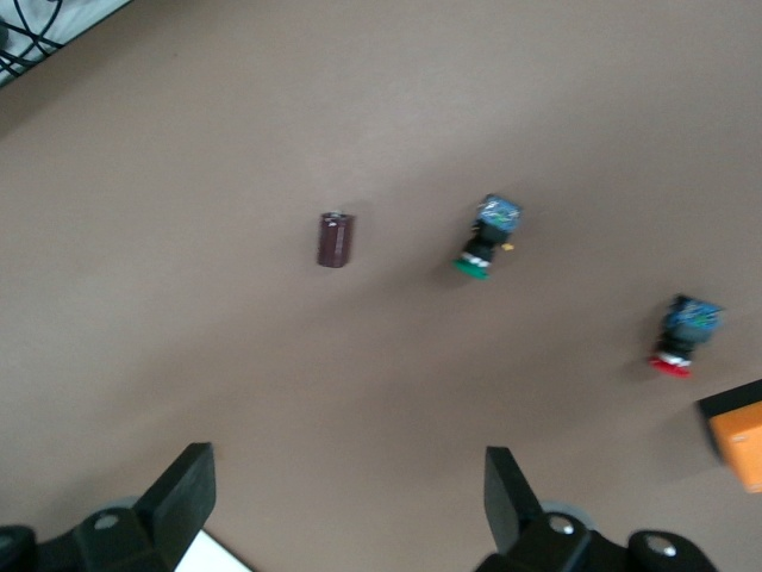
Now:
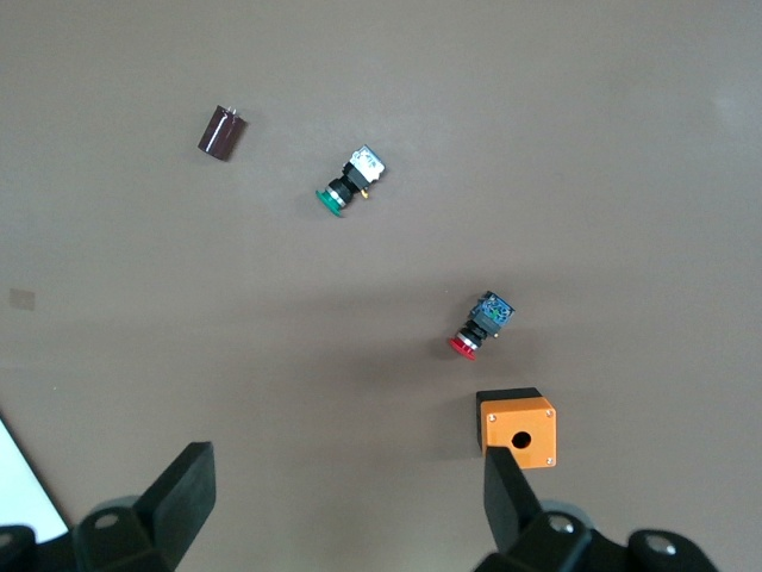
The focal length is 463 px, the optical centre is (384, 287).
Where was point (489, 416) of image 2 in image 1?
[734, 437]
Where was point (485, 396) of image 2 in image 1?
[712, 407]
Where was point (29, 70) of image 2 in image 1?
[137, 249]
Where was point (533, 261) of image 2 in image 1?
[724, 243]
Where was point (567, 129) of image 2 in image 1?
[726, 75]
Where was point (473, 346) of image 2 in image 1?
[683, 362]
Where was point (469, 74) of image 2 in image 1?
[581, 64]
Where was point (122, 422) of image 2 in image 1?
[337, 530]
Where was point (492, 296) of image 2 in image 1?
[688, 301]
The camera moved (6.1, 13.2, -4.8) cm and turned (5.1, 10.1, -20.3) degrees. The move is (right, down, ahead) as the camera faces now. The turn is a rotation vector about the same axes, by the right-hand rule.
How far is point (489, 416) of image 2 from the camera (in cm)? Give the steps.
Same point in image 1: (734, 437)
Lens distortion: small
With the camera's turn undone = (734, 437) rotated by (-5.1, -10.1, 20.3) degrees = (559, 560)
Disparity in y = 560 - 416 = 144 px
Pixels from centre = 560 - 287 = 273 px
Depth = (focal length * move down - pixels from centre * move ahead) / disparity = (463 * 13.2 - 273 * (-4.8)) / 144 = (6111.6 - (-1310.4)) / 144 = 7422 / 144 = 51.5 cm
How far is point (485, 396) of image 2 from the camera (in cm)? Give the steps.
Same point in image 1: (712, 407)
Lens distortion: small
With the camera's turn undone = (712, 407) rotated by (-5.1, -10.1, 20.3) degrees = (550, 526)
Disparity in y = 526 - 396 = 130 px
Pixels from centre = 526 - 287 = 239 px
Depth = (focal length * move down - pixels from centre * move ahead) / disparity = (463 * 13.2 - 239 * (-4.8)) / 130 = (6111.6 - (-1147.2)) / 130 = 7258.8 / 130 = 55.8 cm
